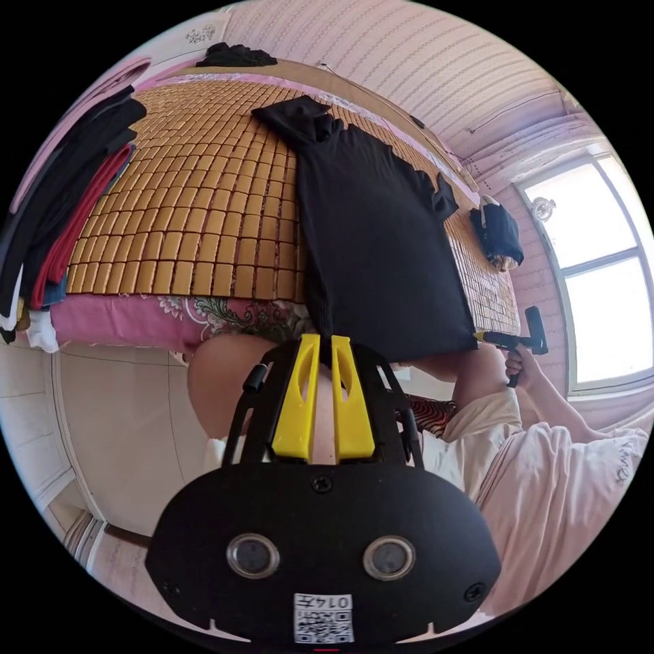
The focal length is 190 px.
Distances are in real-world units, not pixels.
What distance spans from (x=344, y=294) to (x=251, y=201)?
205mm

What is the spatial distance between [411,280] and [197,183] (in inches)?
16.65

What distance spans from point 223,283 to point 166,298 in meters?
0.075

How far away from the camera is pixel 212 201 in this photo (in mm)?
207

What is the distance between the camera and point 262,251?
9.17 inches

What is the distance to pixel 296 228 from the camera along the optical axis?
26.1 cm

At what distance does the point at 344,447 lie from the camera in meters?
0.061

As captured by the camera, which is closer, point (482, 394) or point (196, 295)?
point (196, 295)

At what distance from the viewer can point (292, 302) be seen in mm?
248

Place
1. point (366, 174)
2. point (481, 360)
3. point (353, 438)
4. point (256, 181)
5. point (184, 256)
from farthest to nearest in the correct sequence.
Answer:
point (481, 360)
point (366, 174)
point (256, 181)
point (184, 256)
point (353, 438)

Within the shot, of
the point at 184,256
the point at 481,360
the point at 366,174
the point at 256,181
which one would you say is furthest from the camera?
the point at 481,360

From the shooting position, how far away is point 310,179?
28.8 cm

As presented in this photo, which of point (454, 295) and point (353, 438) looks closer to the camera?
point (353, 438)

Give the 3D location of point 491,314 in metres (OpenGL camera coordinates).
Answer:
(0.647, 0.076, -0.602)

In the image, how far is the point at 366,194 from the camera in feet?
1.153

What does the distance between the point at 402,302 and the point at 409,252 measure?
0.127 m

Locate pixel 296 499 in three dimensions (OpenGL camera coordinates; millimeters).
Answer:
(-9, -46, -41)

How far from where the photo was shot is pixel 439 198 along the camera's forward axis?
515 mm

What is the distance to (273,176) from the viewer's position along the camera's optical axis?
0.255 meters

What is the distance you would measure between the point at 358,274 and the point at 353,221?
11.1cm

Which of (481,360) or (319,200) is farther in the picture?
(481,360)

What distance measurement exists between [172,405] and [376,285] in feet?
2.826

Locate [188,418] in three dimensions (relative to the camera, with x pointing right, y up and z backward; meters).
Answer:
(-0.582, -0.350, -0.617)
